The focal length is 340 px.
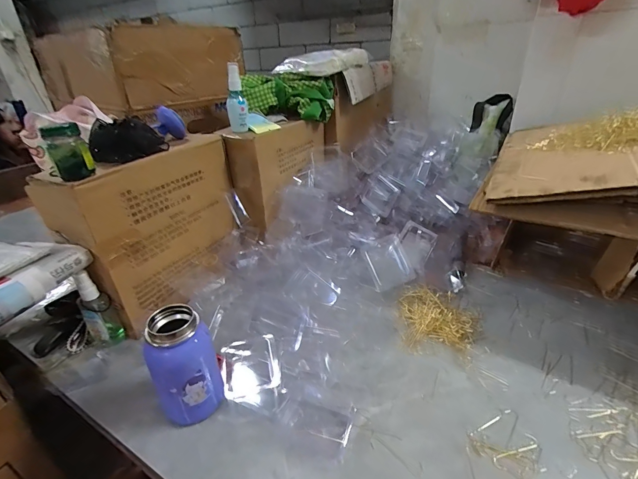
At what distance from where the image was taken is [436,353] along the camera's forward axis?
0.504 meters

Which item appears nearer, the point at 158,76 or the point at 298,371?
the point at 298,371

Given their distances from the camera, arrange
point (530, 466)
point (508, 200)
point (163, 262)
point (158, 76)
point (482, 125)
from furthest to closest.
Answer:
point (482, 125) > point (158, 76) > point (163, 262) > point (508, 200) > point (530, 466)

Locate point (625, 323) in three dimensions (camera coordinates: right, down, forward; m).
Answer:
(0.505, 0.139, 0.554)

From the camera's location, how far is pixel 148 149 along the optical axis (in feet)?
1.809

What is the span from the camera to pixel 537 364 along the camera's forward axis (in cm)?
48.2

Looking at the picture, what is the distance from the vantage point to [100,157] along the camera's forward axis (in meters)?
0.507

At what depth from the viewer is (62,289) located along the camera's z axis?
638 millimetres

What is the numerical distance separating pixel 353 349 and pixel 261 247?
28.6 cm

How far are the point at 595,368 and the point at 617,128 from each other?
0.383 m

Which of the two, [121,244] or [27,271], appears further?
[121,244]

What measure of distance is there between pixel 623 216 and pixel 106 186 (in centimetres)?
70.2

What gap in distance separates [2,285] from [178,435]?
0.916ft

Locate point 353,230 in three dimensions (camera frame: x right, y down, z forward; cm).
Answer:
(7.5, -1.8, 71.9)

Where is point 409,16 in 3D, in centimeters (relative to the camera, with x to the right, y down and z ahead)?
(26.4, -64.5, 97.3)

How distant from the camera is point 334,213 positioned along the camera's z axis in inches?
27.96

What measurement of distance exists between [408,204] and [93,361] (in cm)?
65.3

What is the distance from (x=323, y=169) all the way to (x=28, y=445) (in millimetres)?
709

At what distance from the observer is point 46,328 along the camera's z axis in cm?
59.2

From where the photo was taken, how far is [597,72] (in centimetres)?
71.3

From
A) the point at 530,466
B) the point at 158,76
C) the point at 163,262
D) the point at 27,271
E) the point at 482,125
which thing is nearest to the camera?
the point at 530,466

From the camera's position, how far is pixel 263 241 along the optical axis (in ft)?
2.282
